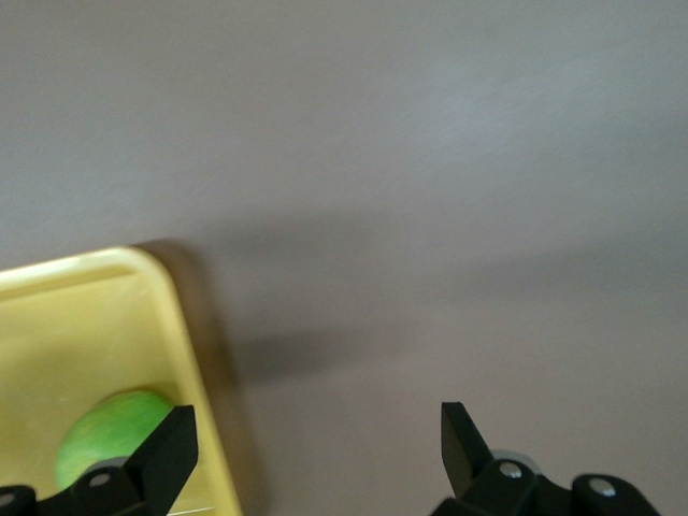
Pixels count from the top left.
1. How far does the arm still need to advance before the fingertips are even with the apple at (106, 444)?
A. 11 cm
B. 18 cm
A.
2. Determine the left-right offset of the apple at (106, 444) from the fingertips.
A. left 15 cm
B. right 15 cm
A.
